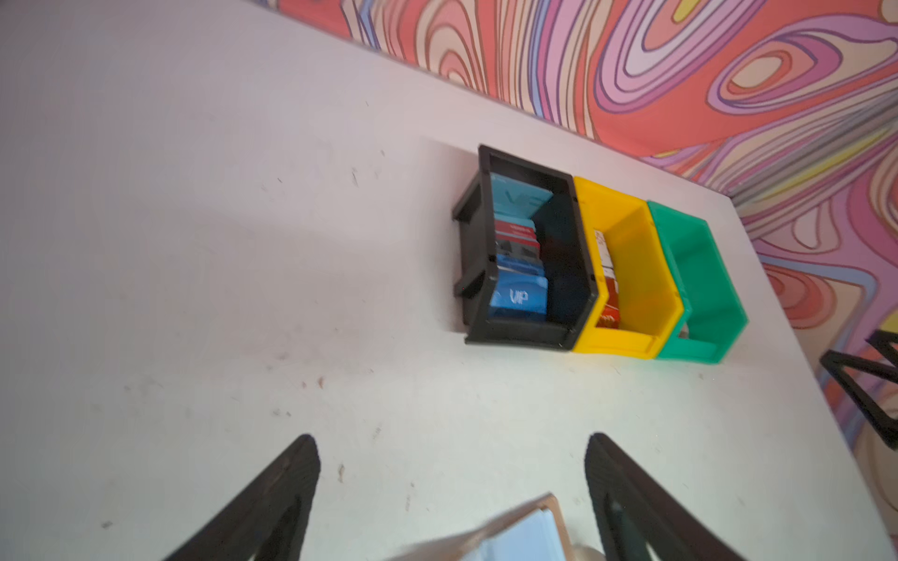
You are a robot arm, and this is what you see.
Tell me which way, left or right, the TCP should go for the black bin @ 566,262. Answer in a sentence.

With the gripper as reference, the black bin @ 566,262 sits to the right.

What forward distance along the tool axis separates the fingertips from the yellow bin @ 615,213 (cm)? Answer in a sentence.

The yellow bin @ 615,213 lies ahead of the gripper tips, along the gripper axis, by 33.4cm.

Forward distance along the approach axis, fingertips to the black bin @ 566,262 (cm)? Answer in a sentence.

For the fingertips to be even with the black bin @ 566,262, the arm must advance 24.3cm.

Compute the lateral displacement of the yellow bin @ 615,213 from the center of the fingertips. (in cm) Answer in a sentence.

The off-center distance of the yellow bin @ 615,213 from the gripper centerline is 21.8cm to the right.

